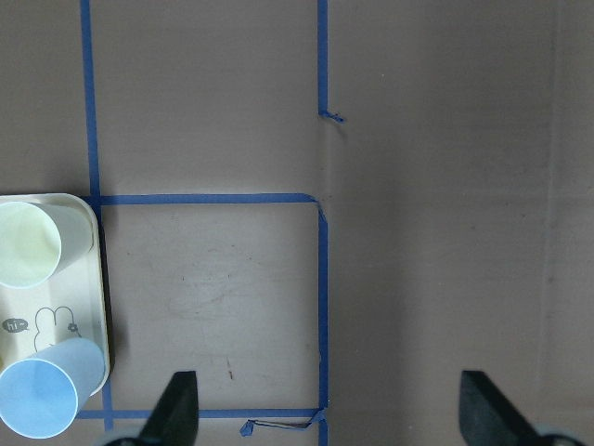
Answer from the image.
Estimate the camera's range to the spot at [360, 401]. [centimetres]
Its depth is about 48 cm.
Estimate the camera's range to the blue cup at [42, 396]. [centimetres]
Its depth is about 44 cm.
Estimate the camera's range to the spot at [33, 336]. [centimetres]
Its depth is about 47 cm.
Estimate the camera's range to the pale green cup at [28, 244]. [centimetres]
Its depth is about 46 cm.
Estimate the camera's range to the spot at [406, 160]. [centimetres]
Its depth is about 45 cm.
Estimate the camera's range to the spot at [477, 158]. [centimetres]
Its depth is about 45 cm.
